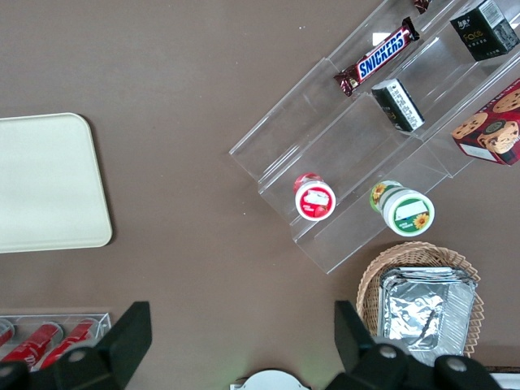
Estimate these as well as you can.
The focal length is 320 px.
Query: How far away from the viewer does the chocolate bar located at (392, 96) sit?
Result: 16.1 in
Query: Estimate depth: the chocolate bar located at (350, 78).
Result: 18.7 in
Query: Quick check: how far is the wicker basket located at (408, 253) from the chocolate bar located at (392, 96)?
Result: 12.8 in
